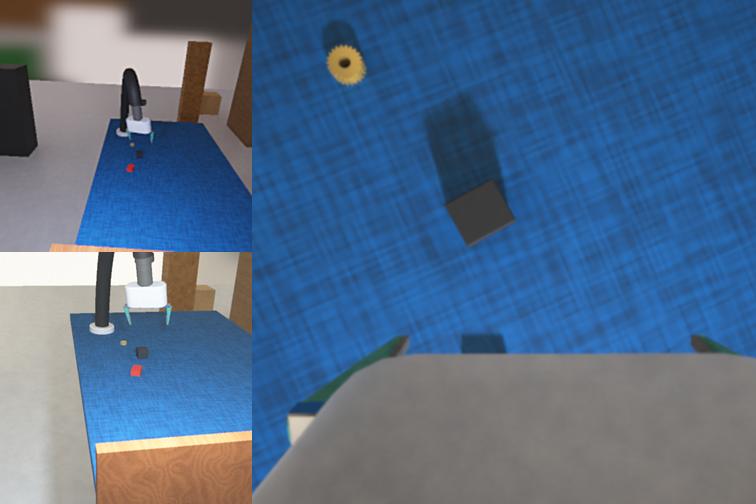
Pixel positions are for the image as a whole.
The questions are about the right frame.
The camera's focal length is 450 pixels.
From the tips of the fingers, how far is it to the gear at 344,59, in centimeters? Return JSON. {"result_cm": 21.8}
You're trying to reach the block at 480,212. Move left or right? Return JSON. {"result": "left"}
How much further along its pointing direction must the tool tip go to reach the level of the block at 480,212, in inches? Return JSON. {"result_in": 4.0}
